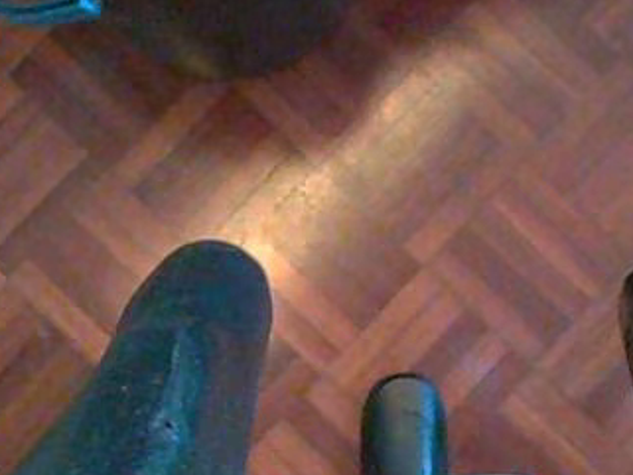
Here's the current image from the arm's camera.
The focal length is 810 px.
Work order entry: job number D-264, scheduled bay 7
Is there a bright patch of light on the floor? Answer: Yes, there is.
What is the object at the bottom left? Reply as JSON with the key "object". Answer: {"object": "dark, round-tipped finger-like part, likely of the gripper"}
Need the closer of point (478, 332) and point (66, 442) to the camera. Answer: point (66, 442)
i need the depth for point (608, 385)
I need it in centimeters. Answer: about 64.2 centimetres
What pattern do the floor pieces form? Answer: A herringbone-like pattern
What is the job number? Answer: The job number is D-264.
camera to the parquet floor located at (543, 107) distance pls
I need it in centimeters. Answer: about 66.6 centimetres
